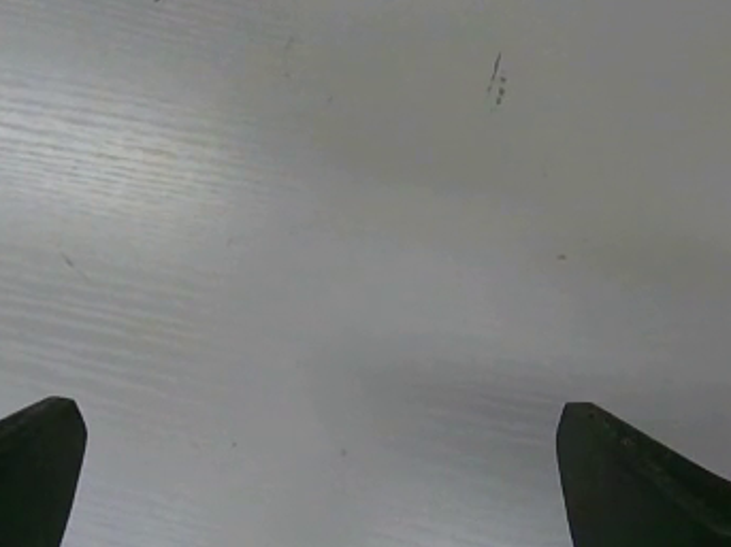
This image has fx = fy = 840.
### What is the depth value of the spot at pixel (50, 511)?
0.13 m

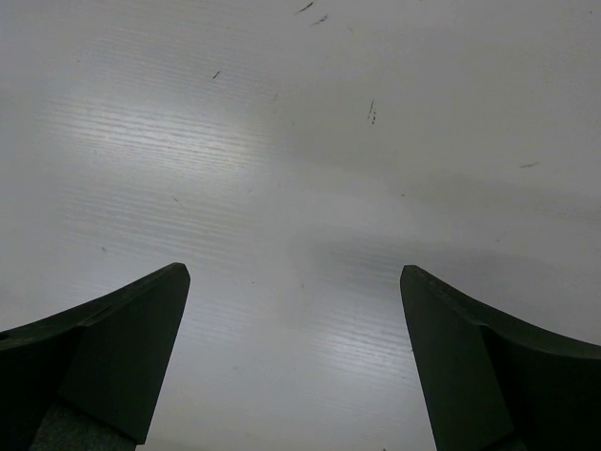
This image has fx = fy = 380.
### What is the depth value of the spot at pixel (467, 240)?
0.27 m

